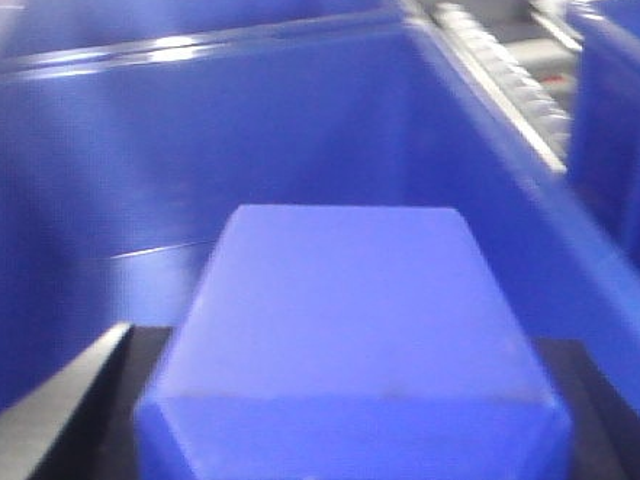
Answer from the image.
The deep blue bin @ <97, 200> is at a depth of 56.7 cm.
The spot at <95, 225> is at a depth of 57.8 cm.
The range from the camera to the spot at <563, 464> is 7.4 cm.
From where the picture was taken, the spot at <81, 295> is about 56.0 cm away.
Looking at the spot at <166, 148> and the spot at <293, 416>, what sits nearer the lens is the spot at <293, 416>.
